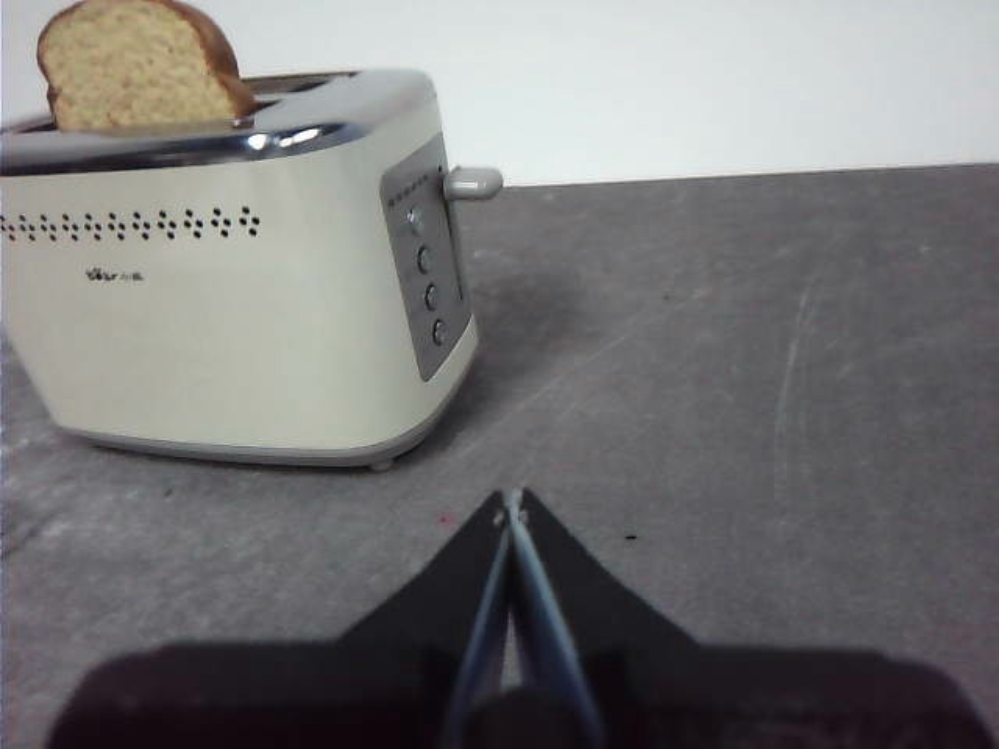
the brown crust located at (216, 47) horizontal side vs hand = Left.
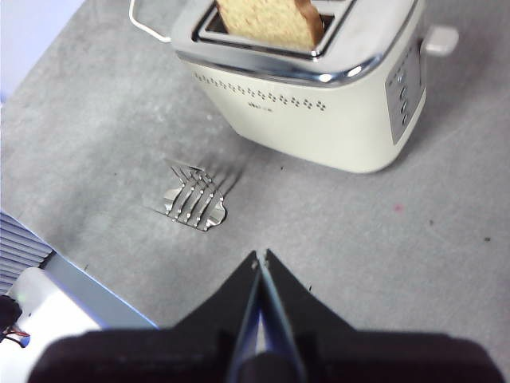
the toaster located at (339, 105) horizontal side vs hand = Right.
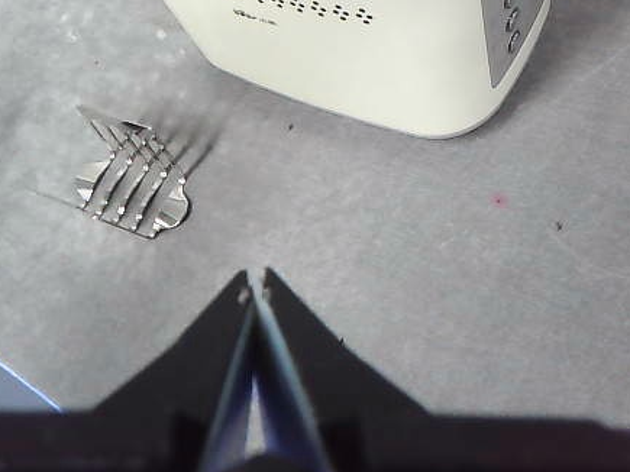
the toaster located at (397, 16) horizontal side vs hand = Right.
